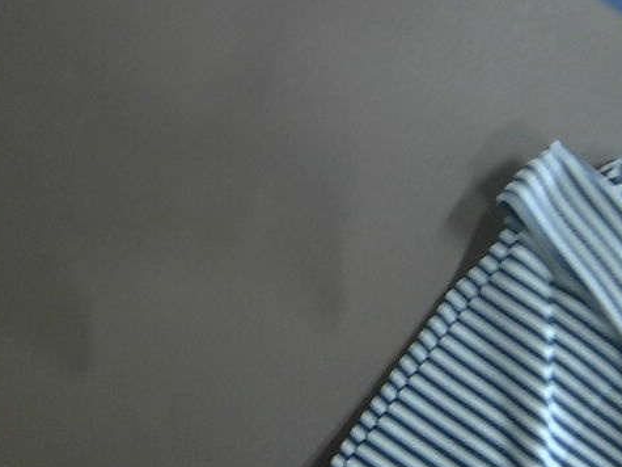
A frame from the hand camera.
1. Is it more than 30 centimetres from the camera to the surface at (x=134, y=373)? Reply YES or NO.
NO
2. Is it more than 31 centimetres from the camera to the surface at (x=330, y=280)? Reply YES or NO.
NO
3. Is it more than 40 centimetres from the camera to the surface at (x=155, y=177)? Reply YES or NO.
NO
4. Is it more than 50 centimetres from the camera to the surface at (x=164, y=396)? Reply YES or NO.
NO
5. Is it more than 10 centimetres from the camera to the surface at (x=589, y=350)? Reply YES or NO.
YES
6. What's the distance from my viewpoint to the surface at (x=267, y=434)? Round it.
22 centimetres
